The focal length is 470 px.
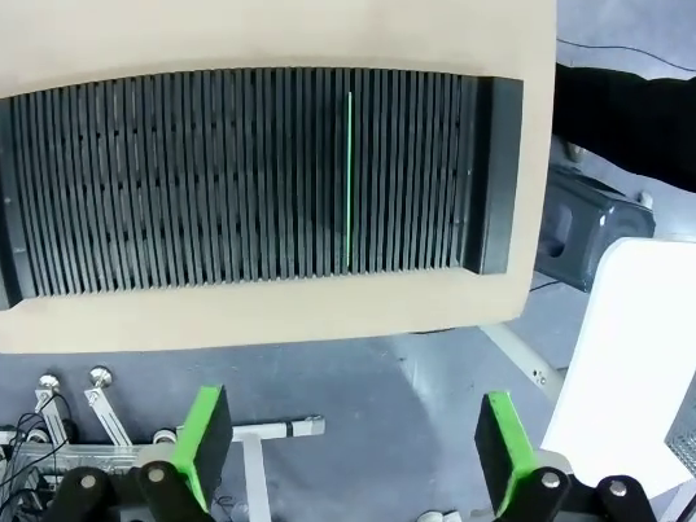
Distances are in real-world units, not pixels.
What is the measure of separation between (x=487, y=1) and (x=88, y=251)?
427 millimetres

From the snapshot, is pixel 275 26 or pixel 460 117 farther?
pixel 460 117

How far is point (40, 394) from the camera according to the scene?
1.225 metres

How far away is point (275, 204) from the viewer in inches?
14.95

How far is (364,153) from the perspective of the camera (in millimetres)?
381

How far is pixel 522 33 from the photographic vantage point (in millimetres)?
396

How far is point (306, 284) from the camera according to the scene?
1.409 feet

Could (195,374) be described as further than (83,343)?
Yes

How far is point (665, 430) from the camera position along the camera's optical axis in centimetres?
70.5

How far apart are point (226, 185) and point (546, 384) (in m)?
0.641

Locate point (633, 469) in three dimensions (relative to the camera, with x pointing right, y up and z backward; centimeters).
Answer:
(56.3, -40.7, -72.2)

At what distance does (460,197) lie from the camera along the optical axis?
0.414m

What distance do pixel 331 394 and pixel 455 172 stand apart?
130.0 centimetres

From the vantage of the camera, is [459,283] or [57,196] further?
[459,283]

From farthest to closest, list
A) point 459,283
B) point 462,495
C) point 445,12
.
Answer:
point 462,495, point 459,283, point 445,12

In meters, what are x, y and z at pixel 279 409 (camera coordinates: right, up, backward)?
(-0.240, -0.520, -1.546)

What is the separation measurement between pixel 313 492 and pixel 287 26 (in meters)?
1.783

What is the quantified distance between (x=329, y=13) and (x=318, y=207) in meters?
0.170

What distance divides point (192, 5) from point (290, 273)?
0.813ft

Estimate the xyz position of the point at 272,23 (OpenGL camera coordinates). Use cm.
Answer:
(-6.3, 19.9, -34.9)

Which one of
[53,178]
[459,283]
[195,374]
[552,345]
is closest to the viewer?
[53,178]

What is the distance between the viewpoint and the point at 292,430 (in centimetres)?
153.8

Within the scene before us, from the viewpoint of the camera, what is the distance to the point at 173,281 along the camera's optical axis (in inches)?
14.87
